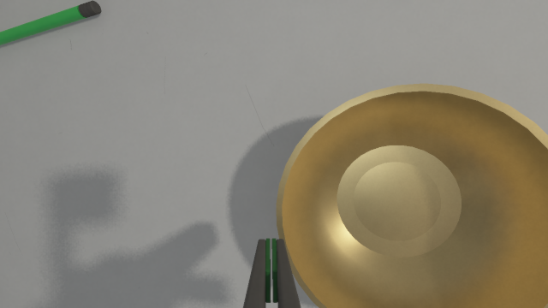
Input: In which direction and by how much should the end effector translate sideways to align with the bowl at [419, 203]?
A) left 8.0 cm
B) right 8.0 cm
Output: B
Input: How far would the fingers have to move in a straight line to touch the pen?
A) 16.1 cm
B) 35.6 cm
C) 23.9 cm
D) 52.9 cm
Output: C
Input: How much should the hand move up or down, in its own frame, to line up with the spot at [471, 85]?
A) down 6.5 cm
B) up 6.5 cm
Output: B
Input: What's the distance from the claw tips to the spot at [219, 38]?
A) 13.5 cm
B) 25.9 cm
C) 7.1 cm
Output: A
